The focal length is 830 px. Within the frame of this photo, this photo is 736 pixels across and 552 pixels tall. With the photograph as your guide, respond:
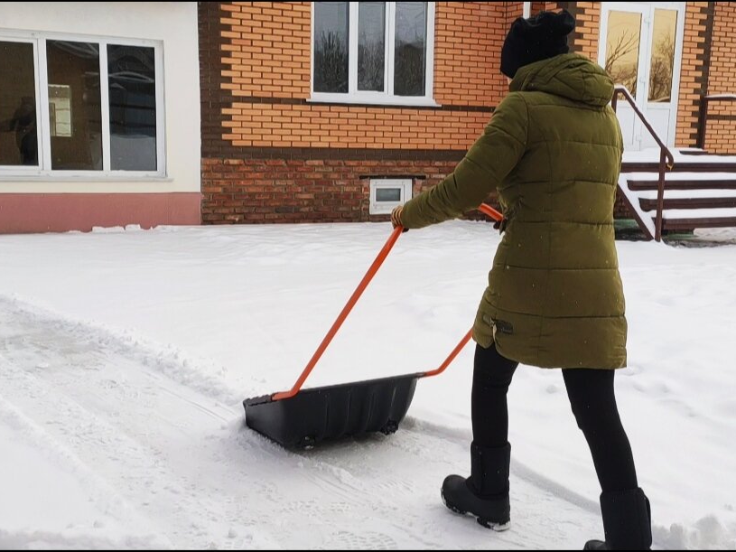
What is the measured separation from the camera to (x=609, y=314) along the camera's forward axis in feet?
7.54

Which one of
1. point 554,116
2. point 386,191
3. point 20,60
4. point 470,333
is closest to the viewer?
point 554,116

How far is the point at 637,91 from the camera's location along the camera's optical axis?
34.9 ft

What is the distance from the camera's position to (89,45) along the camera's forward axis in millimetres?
9009

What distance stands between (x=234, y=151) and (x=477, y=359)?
294 inches

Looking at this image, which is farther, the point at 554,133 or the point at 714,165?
the point at 714,165

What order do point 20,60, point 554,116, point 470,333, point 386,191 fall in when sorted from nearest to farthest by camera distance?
point 554,116
point 470,333
point 20,60
point 386,191

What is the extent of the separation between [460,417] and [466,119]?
751cm

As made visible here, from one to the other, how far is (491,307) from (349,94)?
8003mm

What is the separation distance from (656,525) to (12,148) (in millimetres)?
8097

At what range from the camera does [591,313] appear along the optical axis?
7.46 ft

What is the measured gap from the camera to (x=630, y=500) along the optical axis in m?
2.26

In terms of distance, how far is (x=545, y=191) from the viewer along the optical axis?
228cm

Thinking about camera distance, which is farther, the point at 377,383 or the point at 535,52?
the point at 377,383

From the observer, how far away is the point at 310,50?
9.77 metres

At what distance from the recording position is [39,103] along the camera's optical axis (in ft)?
29.2

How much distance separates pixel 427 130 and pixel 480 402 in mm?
8132

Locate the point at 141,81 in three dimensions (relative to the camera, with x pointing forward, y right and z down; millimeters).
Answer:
(9246, -2480, -2128)

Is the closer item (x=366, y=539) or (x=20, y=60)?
(x=366, y=539)

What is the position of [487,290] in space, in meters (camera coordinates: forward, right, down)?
(2.49, 0.36, 0.04)

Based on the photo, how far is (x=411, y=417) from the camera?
3587 millimetres

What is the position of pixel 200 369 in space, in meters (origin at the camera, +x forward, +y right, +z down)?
(4.20, -0.84, 0.46)

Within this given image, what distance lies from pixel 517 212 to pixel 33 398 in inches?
97.9
